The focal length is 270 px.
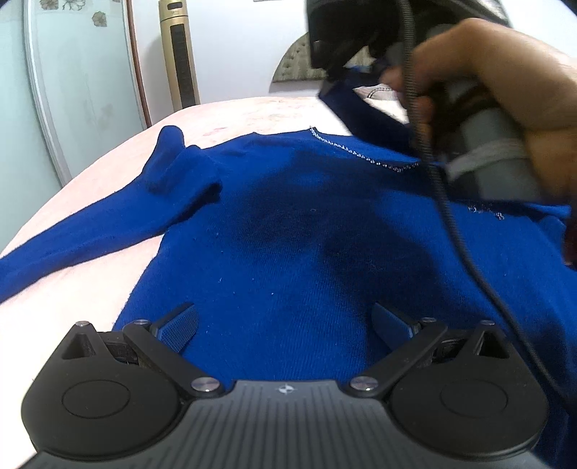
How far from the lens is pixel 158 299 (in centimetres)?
14.9

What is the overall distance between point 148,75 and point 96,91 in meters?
0.457

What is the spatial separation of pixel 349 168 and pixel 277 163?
8.1 cm

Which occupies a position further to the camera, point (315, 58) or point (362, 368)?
point (315, 58)

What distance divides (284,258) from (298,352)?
0.069 meters

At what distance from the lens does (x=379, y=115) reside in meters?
0.223

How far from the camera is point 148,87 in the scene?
119.9 centimetres

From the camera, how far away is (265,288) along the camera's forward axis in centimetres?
15.7

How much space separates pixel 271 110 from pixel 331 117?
0.485 ft

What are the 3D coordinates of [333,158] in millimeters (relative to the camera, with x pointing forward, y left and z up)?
(308, -56, 96)

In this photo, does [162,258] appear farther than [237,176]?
No

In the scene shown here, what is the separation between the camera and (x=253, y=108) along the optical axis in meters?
0.576

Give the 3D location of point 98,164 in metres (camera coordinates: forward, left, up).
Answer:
(0.387, 0.335, 0.135)

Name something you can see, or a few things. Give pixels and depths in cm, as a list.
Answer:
- royal-blue sweater (288, 245): 18.8 cm

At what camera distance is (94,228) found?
22.0 centimetres

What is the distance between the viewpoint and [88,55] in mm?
674

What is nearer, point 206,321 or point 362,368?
point 362,368

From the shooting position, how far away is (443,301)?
0.468ft
